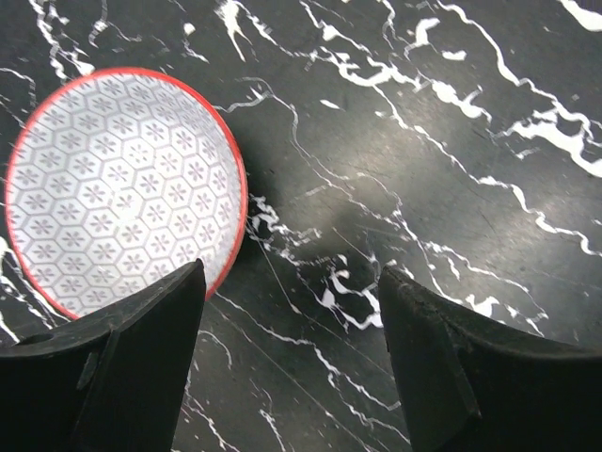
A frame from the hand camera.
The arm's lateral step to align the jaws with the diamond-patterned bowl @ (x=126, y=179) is 0.093 m left.
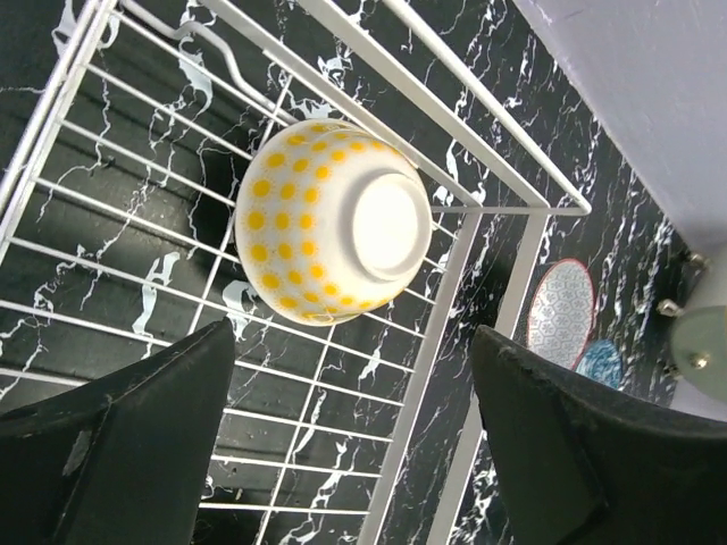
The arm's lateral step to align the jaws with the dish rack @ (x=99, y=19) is 0.105 m left.
